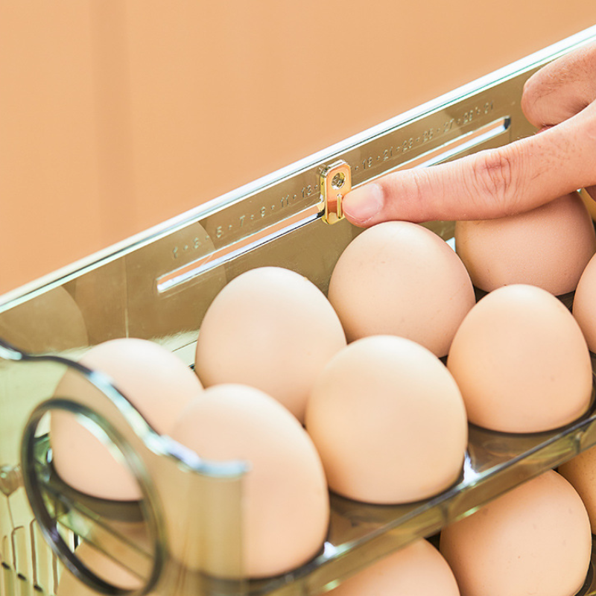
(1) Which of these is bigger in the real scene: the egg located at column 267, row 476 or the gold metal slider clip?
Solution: the egg
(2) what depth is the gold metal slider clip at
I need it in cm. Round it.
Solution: 47 centimeters
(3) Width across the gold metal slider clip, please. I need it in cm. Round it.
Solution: 1 centimeter
